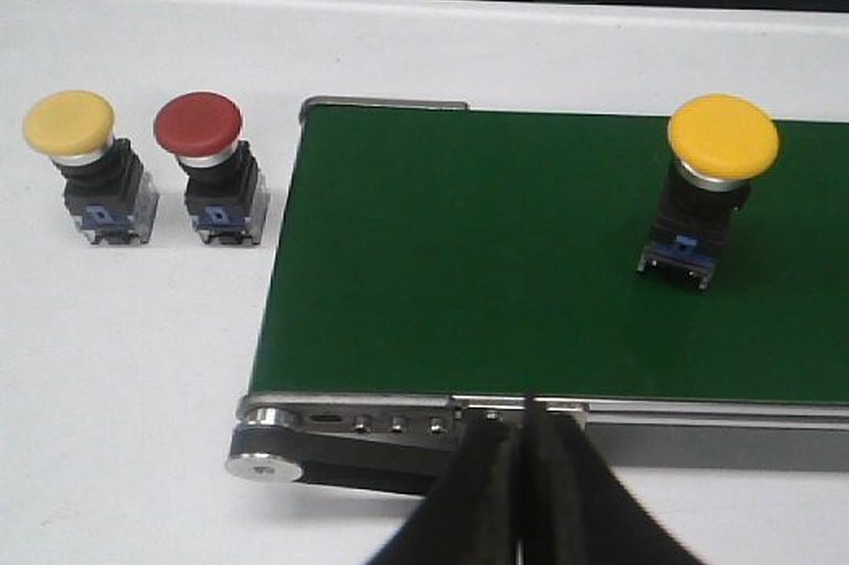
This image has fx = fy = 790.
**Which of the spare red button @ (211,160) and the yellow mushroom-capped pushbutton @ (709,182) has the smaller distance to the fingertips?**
The yellow mushroom-capped pushbutton

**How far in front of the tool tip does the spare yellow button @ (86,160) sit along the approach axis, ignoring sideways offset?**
~265 mm

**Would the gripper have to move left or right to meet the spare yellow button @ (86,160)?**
Left

